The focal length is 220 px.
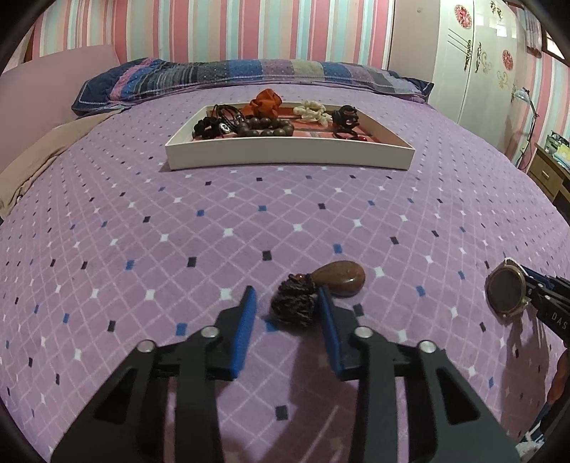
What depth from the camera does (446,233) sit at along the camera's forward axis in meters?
0.18

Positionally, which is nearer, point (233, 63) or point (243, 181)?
point (243, 181)

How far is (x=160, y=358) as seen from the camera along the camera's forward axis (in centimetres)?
6.1

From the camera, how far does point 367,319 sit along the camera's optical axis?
12.1cm

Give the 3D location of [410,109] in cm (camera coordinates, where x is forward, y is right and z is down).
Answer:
(75.4, 56.2, -55.7)

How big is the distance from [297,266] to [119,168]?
0.30 metres

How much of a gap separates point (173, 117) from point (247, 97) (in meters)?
0.26

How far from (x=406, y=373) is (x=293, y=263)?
4.04 inches

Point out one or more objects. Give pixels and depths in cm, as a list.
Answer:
- purple bedspread (178, 214): 17.9 cm
- white tray (285, 153): 24.8 cm
- pendant (342, 277): 13.2 cm

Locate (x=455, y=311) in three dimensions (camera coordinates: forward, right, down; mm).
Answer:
(120, 127, 59)

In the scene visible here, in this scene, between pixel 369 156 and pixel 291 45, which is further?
pixel 291 45

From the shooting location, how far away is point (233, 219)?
17.7cm

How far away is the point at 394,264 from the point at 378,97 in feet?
3.53

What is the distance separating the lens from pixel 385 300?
0.428 feet

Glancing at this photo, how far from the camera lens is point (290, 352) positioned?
0.11 metres

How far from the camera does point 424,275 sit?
0.475ft

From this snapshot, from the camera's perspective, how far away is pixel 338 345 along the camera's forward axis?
7.2cm

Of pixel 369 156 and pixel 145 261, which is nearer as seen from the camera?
pixel 145 261
